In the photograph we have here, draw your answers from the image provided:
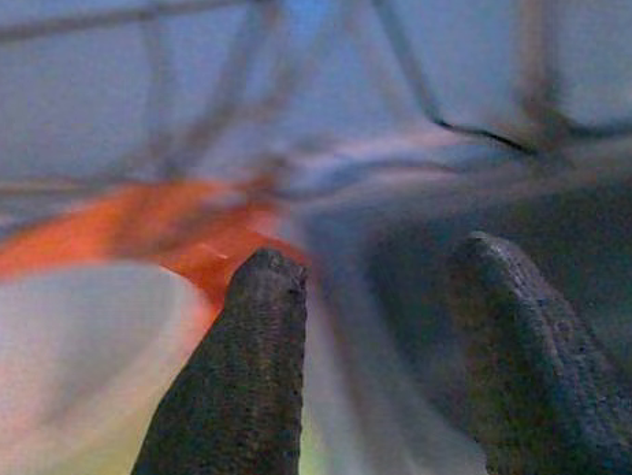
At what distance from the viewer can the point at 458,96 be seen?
53.1cm

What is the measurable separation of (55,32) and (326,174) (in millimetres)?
271

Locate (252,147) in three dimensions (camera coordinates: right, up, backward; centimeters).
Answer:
(-6.1, 8.6, -52.9)

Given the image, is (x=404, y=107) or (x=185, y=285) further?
(x=404, y=107)

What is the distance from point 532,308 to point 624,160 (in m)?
0.515

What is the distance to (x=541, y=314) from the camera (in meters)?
0.072

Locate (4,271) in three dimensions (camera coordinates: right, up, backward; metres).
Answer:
(-0.194, -0.021, -0.348)

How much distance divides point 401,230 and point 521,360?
39.6cm

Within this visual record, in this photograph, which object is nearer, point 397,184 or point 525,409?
point 525,409

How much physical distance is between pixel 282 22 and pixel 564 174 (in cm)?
29.3

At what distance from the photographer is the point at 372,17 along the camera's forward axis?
19.44 inches

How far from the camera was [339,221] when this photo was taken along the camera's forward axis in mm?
479

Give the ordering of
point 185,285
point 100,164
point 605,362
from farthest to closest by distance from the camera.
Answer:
1. point 100,164
2. point 185,285
3. point 605,362

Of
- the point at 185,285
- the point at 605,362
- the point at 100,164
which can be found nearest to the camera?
the point at 605,362

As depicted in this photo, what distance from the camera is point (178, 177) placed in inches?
20.65

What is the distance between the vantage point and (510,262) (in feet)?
0.279

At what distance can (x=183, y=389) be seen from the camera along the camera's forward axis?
2.63 inches

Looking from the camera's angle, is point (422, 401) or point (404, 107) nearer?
point (422, 401)

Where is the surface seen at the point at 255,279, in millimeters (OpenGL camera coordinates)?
(-10, -7, -88)

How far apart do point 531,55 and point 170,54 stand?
0.339m

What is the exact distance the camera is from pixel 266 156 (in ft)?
1.754

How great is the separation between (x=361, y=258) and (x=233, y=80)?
21.1cm

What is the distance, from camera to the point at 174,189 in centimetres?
44.4
